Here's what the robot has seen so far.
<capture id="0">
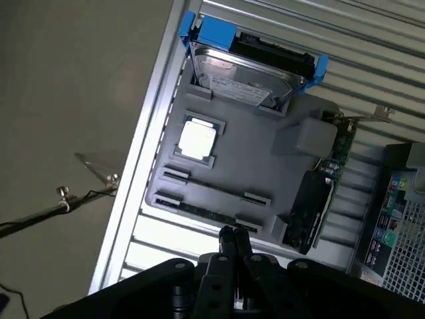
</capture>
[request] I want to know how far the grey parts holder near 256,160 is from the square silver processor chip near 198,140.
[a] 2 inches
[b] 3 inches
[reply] b
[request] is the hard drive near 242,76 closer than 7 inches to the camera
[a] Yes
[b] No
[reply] b
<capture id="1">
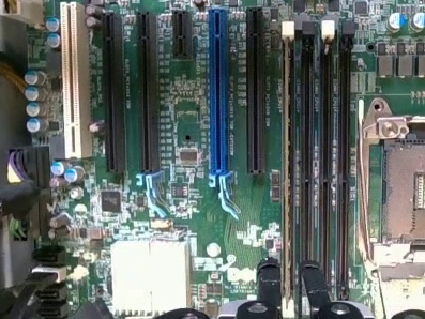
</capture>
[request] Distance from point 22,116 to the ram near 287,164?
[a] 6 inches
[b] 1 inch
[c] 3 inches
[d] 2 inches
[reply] a
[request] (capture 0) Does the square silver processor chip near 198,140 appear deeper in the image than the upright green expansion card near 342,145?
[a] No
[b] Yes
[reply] b
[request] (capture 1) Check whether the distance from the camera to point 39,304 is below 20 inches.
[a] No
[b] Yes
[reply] b
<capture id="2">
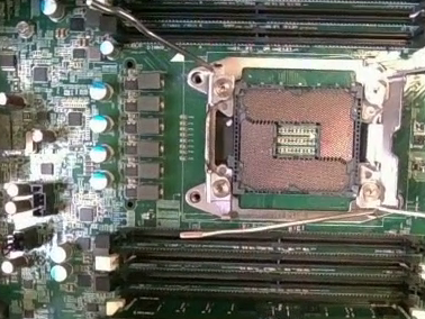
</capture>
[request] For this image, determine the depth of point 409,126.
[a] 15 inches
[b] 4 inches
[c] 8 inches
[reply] c
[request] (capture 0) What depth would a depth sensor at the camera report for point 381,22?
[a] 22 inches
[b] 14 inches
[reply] b
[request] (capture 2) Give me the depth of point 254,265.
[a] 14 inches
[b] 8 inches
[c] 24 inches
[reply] b
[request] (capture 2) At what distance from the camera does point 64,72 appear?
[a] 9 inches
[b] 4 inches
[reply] a
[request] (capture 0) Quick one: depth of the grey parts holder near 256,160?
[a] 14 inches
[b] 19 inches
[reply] a
